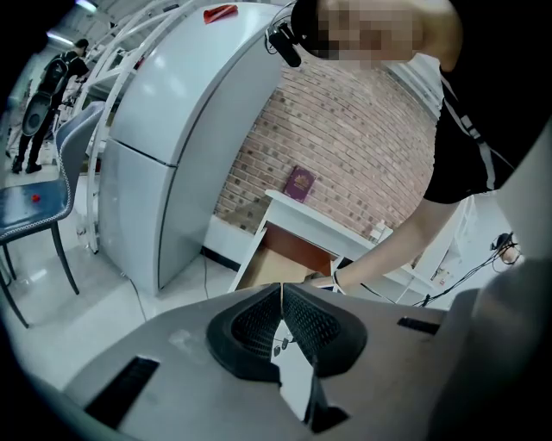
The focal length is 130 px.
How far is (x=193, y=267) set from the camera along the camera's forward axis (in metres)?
0.815

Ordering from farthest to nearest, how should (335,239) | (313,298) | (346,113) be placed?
(346,113) > (335,239) > (313,298)

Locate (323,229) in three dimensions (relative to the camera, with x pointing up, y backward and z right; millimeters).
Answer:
(-28, -382, 134)

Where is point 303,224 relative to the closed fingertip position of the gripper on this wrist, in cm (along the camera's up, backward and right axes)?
(4.1, -28.0, 6.6)

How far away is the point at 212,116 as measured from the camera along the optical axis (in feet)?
1.225

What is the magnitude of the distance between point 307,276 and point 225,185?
816 millimetres

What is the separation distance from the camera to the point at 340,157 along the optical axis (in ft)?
2.813

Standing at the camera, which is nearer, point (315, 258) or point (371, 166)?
point (315, 258)

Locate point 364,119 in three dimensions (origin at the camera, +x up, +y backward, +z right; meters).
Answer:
(0.811, -0.774, 0.686)

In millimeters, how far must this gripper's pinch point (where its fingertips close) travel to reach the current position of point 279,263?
395

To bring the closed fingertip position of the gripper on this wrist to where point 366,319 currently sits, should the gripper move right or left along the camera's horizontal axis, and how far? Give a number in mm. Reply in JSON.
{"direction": "right", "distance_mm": 34}

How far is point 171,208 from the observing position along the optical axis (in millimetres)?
417

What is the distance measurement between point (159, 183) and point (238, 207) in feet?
2.070

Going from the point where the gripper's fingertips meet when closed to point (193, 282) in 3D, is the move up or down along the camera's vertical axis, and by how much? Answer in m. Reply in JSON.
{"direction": "down", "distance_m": 0.354}

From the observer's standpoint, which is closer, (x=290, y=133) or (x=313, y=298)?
(x=313, y=298)

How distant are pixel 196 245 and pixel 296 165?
0.903m

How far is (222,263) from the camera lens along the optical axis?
3.287ft

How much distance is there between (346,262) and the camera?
0.440 meters

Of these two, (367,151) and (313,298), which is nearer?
(313,298)

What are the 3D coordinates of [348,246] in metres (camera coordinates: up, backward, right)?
(-0.089, -0.399, 0.234)

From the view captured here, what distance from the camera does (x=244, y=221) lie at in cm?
97.2

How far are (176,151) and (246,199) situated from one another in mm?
629

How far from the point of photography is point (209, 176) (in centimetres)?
59.6

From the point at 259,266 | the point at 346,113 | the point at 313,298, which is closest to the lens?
the point at 313,298

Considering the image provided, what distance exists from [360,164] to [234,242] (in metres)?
1.164

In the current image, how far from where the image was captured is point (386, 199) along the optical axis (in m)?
0.927

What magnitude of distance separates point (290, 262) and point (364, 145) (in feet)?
3.374
